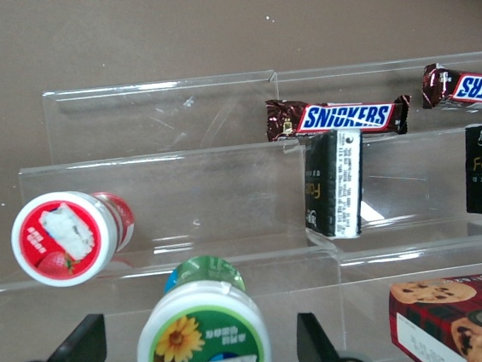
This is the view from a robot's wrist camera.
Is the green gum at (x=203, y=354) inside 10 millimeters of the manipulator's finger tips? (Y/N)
N.
